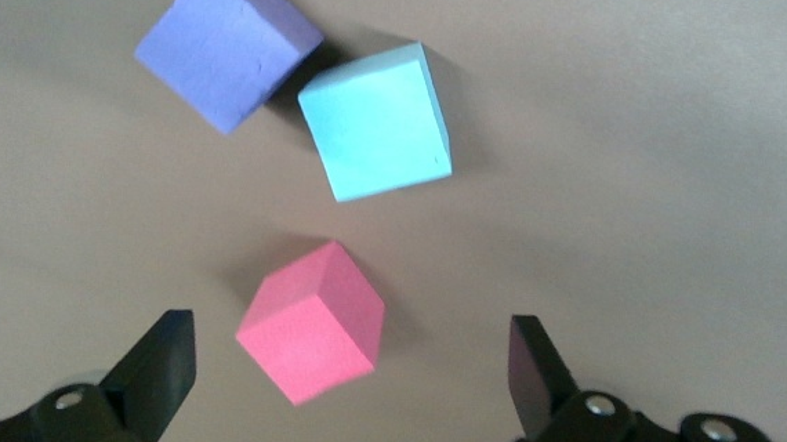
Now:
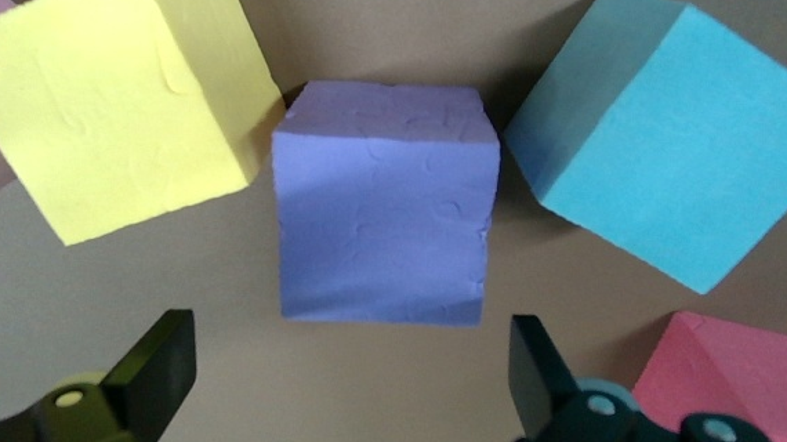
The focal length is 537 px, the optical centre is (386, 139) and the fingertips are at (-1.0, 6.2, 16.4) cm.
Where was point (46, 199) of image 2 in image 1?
out of view
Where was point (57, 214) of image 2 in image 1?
out of view
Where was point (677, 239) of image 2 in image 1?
[346, 163]
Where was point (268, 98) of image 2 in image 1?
out of view
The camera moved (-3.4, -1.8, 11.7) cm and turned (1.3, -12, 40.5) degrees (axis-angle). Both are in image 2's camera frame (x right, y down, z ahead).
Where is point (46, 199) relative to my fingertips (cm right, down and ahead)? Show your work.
Match in image 1: out of view, so can't triangulate
Estimated depth: about 14.7 cm
Right of the camera = (x - centre x) * depth / focal length = (46 - 386) * 14.7 / 537 = -9.3 cm
Down from the camera = (y - centre y) * depth / focal length = (199 - 139) * 14.7 / 537 = 1.6 cm
From the fingertips = (right, down, depth) - fingertips = (-9.3, 1.6, 14.7) - (-1.0, 6.2, 16.4) = (-8.3, -4.6, -1.7) cm
Would the fingertips close on that exact spot? no
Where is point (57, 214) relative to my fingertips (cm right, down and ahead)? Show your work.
Match in image 1: out of view, so can't triangulate
Estimated depth: about 14.9 cm
Right of the camera = (x - centre x) * depth / focal length = (57 - 386) * 14.9 / 537 = -9.1 cm
Down from the camera = (y - centre y) * depth / focal length = (214 - 139) * 14.9 / 537 = 2.1 cm
From the fingertips = (right, down, depth) - fingertips = (-9.1, 2.1, 14.9) - (-1.0, 6.2, 16.4) = (-8.1, -4.1, -1.5) cm
Would the fingertips close on that exact spot? no
